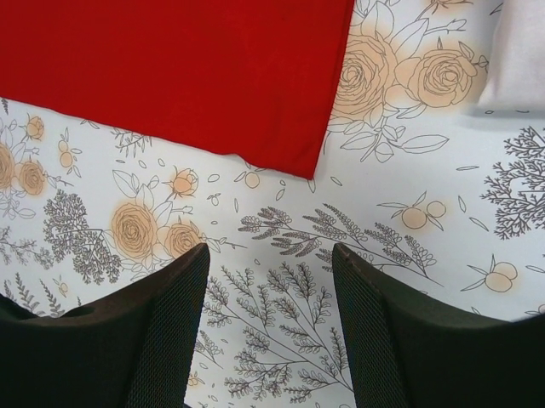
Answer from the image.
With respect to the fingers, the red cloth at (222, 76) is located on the left.
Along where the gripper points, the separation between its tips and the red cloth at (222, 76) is 0.098 metres.
